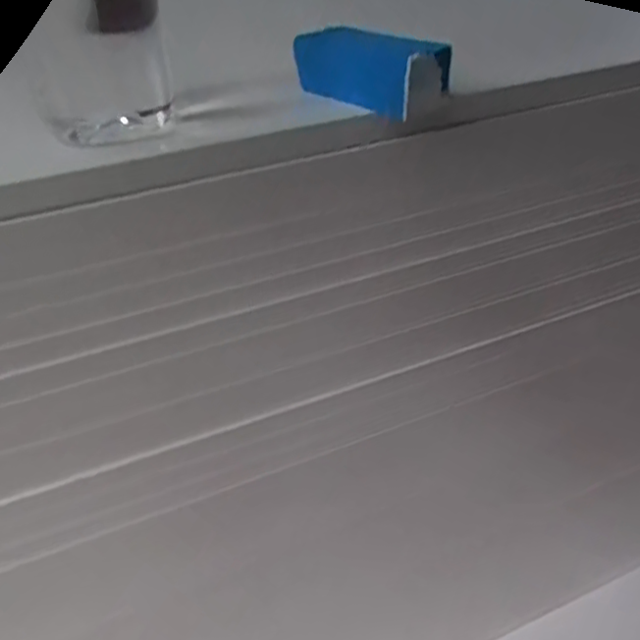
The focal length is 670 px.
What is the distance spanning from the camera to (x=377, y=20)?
0.419 m

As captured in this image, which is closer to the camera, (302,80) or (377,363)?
(302,80)

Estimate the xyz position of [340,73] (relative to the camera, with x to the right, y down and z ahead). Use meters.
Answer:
(0.009, -0.106, 0.288)

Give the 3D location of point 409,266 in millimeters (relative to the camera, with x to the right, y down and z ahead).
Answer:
(45, -27, 334)

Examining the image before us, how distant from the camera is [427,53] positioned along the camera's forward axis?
10.10 inches

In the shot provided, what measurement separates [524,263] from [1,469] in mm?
277

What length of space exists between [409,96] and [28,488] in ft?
0.779

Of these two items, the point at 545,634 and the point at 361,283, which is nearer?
the point at 361,283

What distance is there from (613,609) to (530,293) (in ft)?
1.264

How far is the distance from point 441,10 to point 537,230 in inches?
4.76

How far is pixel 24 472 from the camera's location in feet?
0.983

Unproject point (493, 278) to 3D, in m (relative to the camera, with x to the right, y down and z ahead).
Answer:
(0.092, -0.022, 0.358)

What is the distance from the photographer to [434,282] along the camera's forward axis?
0.345m

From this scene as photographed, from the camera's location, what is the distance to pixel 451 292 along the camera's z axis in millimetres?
353

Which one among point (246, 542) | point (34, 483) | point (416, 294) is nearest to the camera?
point (34, 483)

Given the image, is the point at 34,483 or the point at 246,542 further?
the point at 246,542

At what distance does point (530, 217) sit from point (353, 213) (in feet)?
0.320

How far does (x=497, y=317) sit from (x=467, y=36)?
0.147 metres

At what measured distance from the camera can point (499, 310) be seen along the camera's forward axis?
37.2 centimetres

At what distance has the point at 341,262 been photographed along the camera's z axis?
319mm

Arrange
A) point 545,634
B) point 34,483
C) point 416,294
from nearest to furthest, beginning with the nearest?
point 34,483
point 416,294
point 545,634

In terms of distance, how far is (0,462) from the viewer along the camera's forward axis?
29.5 centimetres

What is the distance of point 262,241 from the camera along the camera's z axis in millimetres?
303
